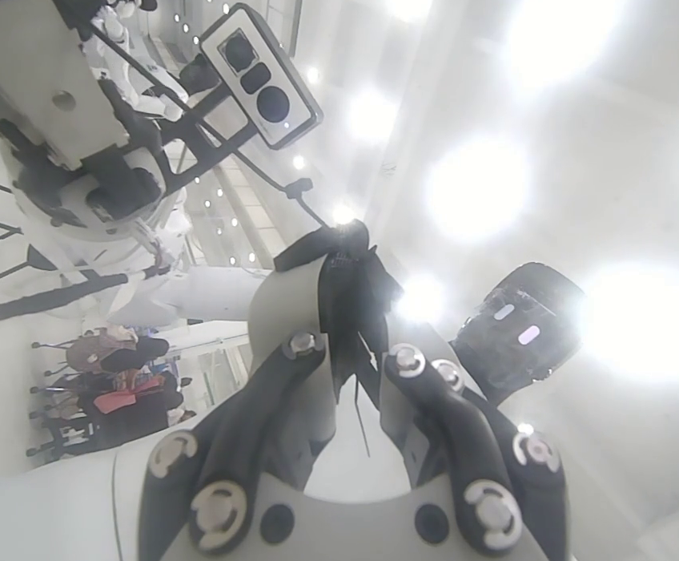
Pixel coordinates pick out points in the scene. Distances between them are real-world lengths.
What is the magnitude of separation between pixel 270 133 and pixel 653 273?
2973 millimetres

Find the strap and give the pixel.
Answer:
(299, 188)

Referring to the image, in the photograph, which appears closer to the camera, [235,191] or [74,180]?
[74,180]

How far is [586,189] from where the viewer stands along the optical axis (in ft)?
8.445

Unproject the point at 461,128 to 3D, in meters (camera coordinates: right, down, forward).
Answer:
(1.185, -1.462, 3.302)

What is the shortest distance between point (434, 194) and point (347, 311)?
380.7 cm

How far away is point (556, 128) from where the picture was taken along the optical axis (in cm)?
263.6

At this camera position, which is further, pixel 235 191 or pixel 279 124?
pixel 235 191

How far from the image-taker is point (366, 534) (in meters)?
0.064

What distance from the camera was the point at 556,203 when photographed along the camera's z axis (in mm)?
2809

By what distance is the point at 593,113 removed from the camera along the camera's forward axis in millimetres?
2404

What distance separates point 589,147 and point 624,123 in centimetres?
25.0

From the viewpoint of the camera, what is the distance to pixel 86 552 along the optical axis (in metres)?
0.314

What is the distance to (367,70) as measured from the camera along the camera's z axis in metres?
4.222

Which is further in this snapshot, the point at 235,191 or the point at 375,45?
the point at 235,191

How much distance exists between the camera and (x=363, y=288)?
13.2 centimetres

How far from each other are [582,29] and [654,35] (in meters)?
0.448

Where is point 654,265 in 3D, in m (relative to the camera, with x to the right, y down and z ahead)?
(2.161, -0.104, 2.291)
